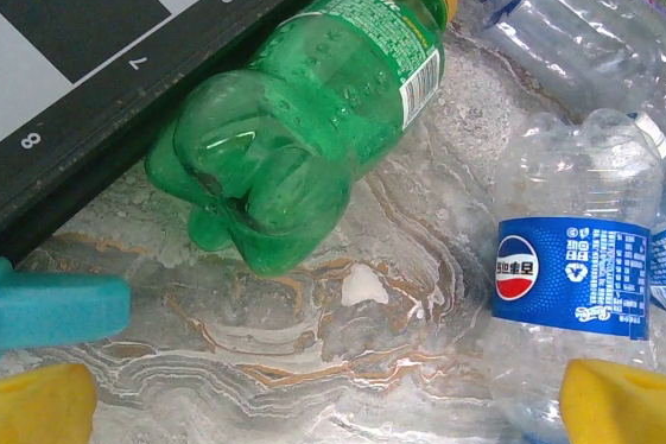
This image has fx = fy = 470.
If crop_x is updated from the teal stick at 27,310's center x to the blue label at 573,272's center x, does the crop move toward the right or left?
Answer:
right
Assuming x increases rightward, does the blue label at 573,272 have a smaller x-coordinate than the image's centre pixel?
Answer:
no
